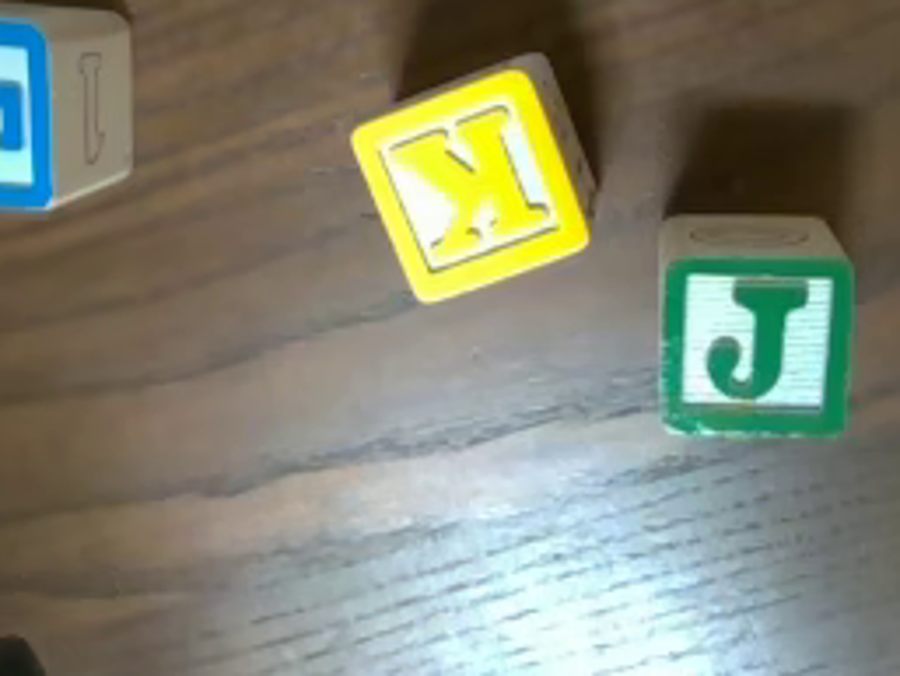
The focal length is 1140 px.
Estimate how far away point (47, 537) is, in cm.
23.5
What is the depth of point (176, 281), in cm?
21.7
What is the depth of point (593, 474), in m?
0.223
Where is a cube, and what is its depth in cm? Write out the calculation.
Location: (471, 155)
Edge pixels: (384, 218), (577, 143)
Size in the image = √((577 - 384)² + (218 - 143)²) = 207 px
Physical size ≈ 3.3 cm
Distance = focal length × physical size / size in the image = 1140 × 3.3 / 207 = 18.2 cm
